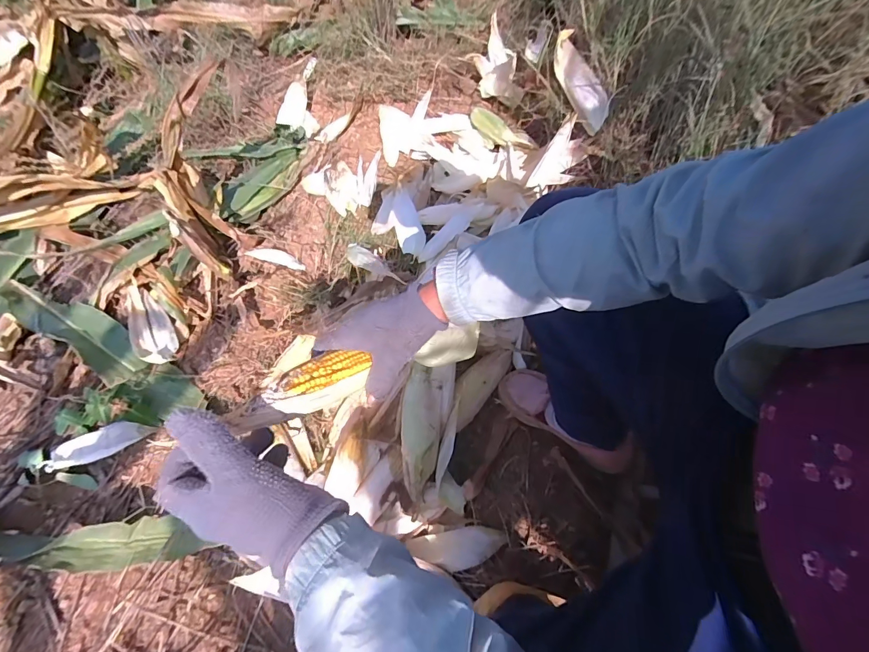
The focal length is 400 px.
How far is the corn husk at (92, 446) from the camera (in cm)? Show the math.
Opposite edges: (45, 469), (154, 428)
Physical size ≈ 21.7 cm
Size in pixels = sqrt((154 - 45)^2 + (469 - 428)^2) = 116 px
Depth = focal length * physical size / size in pixels = 400 * 21.7 / 116 = 74.8 cm
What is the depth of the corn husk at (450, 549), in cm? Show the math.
Opposite edges: (412, 556), (505, 536)
Physical size ≈ 15.3 cm
Size in pixels = sqrt((505 - 412)^2 + (556 - 536)^2) = 95 px
Depth = focal length * physical size / size in pixels = 400 * 15.3 / 95 = 64.4 cm
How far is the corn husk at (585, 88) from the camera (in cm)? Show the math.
Opposite edges: (557, 38), (602, 124)
Physical size ≈ 20.0 cm
Size in pixels = sqrt((602 - 557)^2 + (124 - 38)^2) = 97 px
Depth = focal length * physical size / size in pixels = 400 * 20.0 / 97 = 82.5 cm
